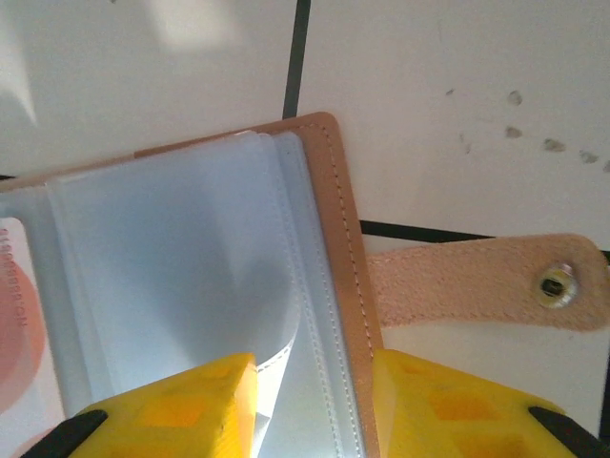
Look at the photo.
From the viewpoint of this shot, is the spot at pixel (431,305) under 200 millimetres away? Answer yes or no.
yes
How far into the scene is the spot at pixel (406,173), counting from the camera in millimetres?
The spot at pixel (406,173) sits about 106 millimetres away.
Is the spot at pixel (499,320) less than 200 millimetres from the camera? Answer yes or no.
yes
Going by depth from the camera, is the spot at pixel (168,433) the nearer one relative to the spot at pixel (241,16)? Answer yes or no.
yes
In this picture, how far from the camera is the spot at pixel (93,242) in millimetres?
That's 101 millimetres.
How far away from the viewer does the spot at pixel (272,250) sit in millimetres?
102 millimetres or so.
